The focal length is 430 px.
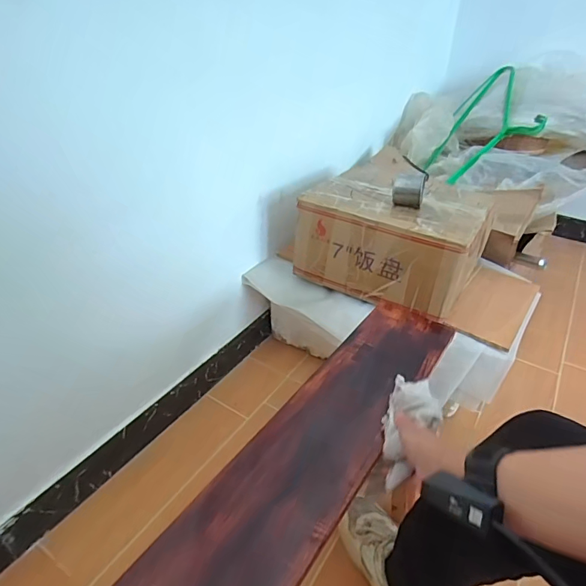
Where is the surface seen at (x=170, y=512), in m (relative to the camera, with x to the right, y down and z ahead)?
(-0.225, 0.402, 0.786)

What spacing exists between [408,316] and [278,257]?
43.8 cm

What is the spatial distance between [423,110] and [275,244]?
75.7 cm

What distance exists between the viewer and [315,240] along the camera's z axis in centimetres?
94.2

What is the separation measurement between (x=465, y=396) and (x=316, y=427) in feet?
1.43

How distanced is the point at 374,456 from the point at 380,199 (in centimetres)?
57.5

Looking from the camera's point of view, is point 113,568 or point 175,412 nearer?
point 113,568

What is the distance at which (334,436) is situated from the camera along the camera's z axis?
0.56 meters

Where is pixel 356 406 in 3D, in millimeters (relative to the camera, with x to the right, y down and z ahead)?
(90, 161, 608)

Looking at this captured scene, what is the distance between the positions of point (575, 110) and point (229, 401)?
4.143ft

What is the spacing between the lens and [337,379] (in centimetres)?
64.8

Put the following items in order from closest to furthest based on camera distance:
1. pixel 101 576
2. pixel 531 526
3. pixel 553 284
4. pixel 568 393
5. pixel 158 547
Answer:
1. pixel 531 526
2. pixel 158 547
3. pixel 101 576
4. pixel 568 393
5. pixel 553 284

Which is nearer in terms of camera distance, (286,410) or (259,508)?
(259,508)

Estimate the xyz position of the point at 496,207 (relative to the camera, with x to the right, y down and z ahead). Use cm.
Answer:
(53.5, -22.5, 112.7)

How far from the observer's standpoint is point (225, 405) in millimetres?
1040

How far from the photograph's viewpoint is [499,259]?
3.657 feet

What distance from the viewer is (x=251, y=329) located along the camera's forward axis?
1151 mm

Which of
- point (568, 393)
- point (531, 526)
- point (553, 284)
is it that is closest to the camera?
point (531, 526)

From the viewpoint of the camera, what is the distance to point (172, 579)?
1.362 ft

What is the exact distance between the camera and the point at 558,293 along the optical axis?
4.582ft

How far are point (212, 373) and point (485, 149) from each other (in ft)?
3.46

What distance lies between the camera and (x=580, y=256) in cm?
158.5

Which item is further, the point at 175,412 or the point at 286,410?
the point at 175,412
